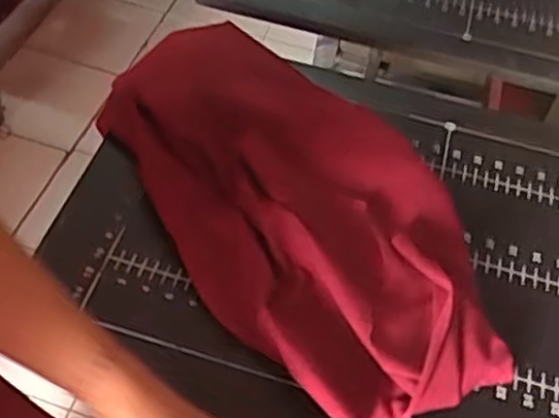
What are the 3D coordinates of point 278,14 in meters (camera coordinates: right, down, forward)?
(-0.002, -0.228, 0.883)

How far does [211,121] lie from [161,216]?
0.11 m

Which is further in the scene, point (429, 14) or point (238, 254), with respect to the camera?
point (429, 14)

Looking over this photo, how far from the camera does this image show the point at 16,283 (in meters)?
0.45

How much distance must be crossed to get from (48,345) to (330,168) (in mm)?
313

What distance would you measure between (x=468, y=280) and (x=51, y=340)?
0.35 m

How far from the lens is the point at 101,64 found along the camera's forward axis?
2.40m

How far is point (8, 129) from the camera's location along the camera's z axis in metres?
2.08

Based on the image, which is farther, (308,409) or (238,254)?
(238,254)

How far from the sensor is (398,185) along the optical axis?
0.68m

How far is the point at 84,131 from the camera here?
6.632 ft

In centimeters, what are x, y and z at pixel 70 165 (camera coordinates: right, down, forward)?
(-55.4, -11.6, 198.8)

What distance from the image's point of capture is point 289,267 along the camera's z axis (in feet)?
2.04

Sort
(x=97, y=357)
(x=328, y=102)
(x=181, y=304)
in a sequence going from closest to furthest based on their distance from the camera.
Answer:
(x=97, y=357) < (x=181, y=304) < (x=328, y=102)

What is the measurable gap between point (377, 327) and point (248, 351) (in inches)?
3.91

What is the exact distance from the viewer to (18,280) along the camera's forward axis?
1.482 feet

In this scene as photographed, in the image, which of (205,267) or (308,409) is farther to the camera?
(205,267)

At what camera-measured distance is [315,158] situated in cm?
68.5

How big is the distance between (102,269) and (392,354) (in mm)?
237

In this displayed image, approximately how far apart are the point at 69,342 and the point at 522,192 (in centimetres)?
45.1

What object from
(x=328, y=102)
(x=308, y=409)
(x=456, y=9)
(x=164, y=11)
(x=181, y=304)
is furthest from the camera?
(x=164, y=11)

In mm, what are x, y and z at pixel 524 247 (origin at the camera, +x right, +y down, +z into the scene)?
(213, 33, 673)

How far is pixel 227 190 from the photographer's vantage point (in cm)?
65.6
